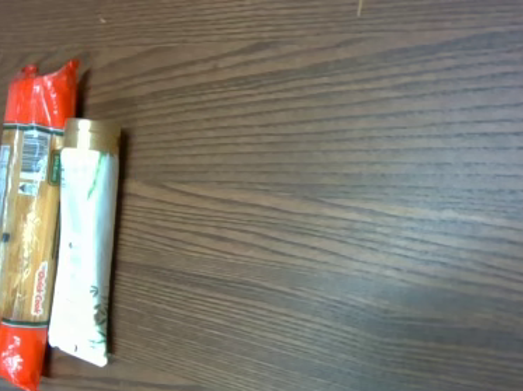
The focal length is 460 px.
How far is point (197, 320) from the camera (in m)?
0.380
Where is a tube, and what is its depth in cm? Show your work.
Position in the image: (89, 156)
Edge pixels: (77, 356), (92, 120)
Size in the image = √((92 − 77)² + (356 − 120)²) = 236 px
Physical size ≈ 21.1 cm
Distance from the camera = focal length × physical size / size in the image = 460 × 21.1 / 236 = 41.1 cm
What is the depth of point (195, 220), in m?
0.383
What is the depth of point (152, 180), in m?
0.403
